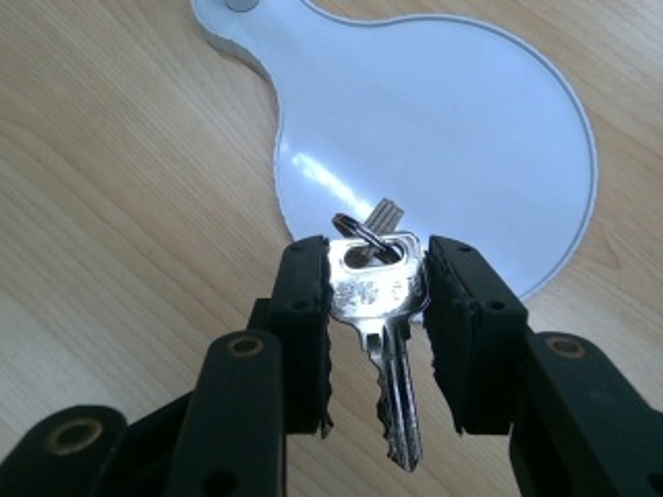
| farther item, the silver metal keys at pixel (380, 311) vs the white tray at pixel (481, 125) | white tray |
| farther item, pixel (315, 415) vs pixel (361, 73) | pixel (361, 73) |
| farther item, pixel (318, 340) vs pixel (661, 172) | pixel (661, 172) |
| pixel (162, 96) distance from viewpoint (inches) | 10.3 |
